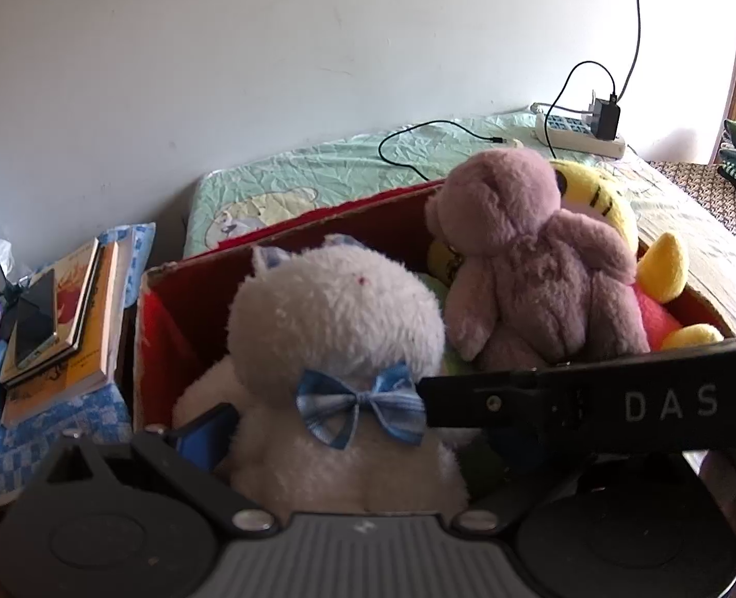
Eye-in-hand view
**i need the depth for the mauve plush bear near [536, 271]
Tell me briefly.**
0.151 m from the camera.

**Camera-to-red cardboard box near [165, 333] range? Tell me briefly.**
Around 0.201 m.

**Checking: how far is the blue checked bow near [396, 403] from my camera right now? Tell me briefly.**
The depth is 0.115 m.

**For the spot at [616, 271] and the spot at [623, 167], whose distance to the camera is larger? Tell me briefly.**
The spot at [623, 167] is more distant.

**Depth to the spot at [226, 90], please. Tell me briefly.**
Roughly 0.500 m.

**How far into the scene is the spot at [296, 403], counting from the camera? Tell me briefly.**
0.109 m, roughly.

